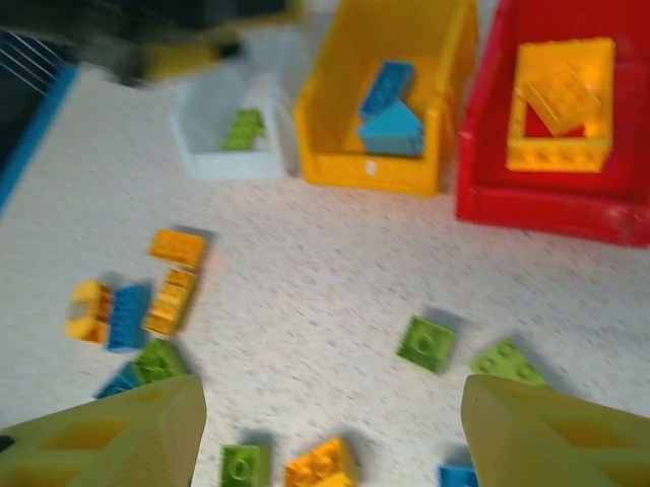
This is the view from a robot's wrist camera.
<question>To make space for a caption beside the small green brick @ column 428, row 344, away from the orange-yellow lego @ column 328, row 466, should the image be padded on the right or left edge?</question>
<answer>Right.</answer>
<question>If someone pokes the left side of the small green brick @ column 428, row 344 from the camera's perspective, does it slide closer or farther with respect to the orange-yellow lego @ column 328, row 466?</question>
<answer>Farther.</answer>
